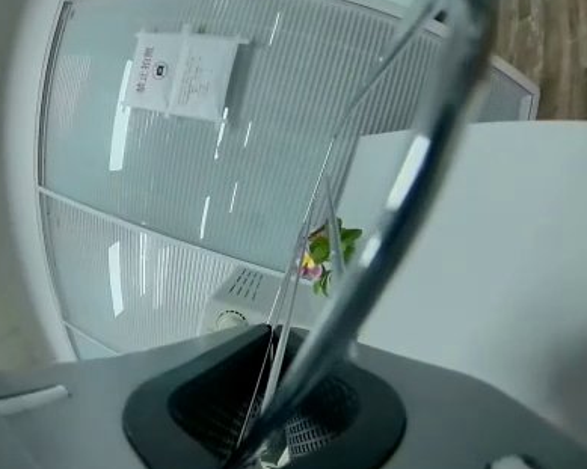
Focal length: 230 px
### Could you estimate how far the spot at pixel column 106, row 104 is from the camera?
About 27.6in.

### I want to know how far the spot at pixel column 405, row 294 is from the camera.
That's 11.2in.

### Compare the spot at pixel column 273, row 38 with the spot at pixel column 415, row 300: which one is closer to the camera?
The nearer one is the spot at pixel column 415, row 300.

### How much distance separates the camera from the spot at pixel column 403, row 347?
9.9in or so.

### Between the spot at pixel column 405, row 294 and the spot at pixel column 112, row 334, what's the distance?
About 68.2in.

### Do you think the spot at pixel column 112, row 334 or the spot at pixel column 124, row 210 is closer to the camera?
The spot at pixel column 124, row 210 is closer to the camera.

